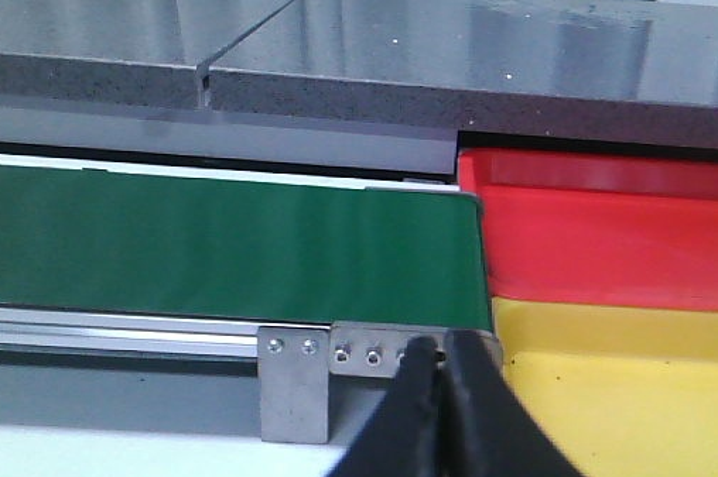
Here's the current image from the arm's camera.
the long glossy green conveyor belt near (82, 239) left-right relation to gripper: Left.
remaining end effector advance to the long glossy green conveyor belt near (82, 239): 24.4 cm.
